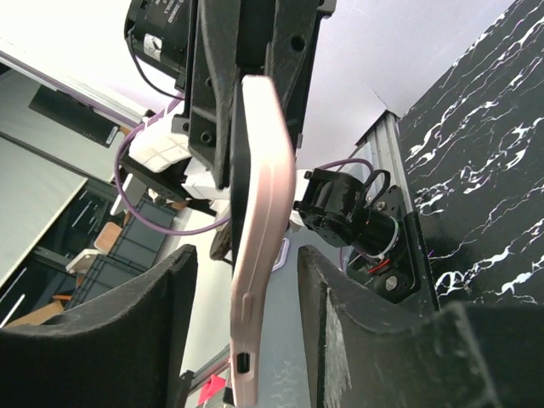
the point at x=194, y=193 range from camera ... 22 inches.
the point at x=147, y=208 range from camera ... 106 inches.
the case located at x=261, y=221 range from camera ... 4 inches.
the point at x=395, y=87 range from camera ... 27 inches.
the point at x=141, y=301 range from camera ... 3 inches.
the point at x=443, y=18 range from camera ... 24 inches.
